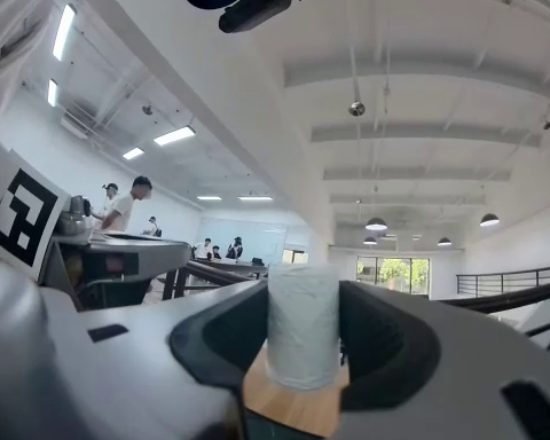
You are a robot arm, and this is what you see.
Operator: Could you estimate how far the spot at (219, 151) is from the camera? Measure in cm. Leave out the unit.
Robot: 437.2
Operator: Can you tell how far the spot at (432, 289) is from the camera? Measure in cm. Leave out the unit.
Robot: 484.4
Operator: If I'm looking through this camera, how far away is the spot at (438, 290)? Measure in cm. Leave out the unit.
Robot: 474.2
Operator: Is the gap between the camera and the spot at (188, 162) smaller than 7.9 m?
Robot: yes
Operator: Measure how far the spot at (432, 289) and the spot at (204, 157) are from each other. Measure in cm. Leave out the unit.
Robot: 917.2
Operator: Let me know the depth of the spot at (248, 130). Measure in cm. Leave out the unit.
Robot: 157.7
